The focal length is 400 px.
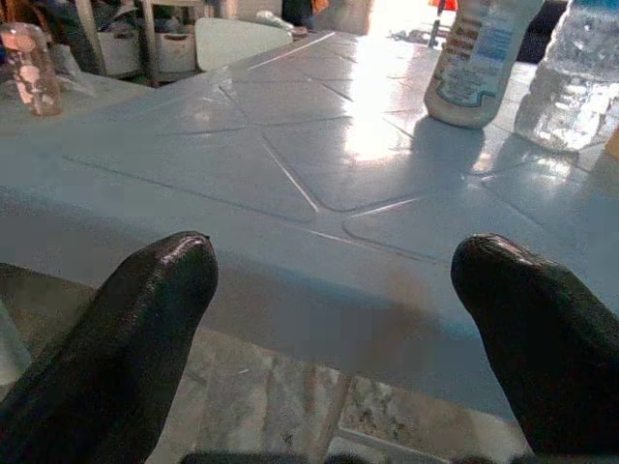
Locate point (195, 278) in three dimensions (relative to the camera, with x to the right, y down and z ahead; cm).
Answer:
(-2.7, 1.1, 9.0)

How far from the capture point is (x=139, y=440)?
0.066m

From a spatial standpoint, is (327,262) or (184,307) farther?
(327,262)

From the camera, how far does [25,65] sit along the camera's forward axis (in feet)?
2.760

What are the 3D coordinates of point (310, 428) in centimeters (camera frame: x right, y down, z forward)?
(-0.3, 42.2, 82.8)

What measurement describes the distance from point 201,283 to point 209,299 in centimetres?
1.1

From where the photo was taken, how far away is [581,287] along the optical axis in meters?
0.069

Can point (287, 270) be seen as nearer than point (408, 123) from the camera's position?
Yes

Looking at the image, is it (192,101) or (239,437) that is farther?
(239,437)

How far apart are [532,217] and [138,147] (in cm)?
20.5

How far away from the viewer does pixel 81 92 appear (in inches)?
40.23

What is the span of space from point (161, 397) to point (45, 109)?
1.046 m

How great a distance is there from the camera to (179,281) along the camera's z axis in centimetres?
7.9

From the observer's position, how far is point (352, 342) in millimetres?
136

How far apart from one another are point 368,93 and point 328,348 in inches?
11.37

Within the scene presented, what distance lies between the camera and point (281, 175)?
197mm

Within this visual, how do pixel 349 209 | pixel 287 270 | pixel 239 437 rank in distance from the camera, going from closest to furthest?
pixel 287 270
pixel 349 209
pixel 239 437

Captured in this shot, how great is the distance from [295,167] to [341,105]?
0.134 meters

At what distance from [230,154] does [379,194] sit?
0.267 feet

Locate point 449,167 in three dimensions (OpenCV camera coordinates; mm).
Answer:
(84, -39, 240)

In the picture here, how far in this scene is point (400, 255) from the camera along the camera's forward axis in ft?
0.507

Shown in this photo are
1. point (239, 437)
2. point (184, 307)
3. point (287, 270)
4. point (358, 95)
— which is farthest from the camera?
point (239, 437)

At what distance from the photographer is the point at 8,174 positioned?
16.2cm
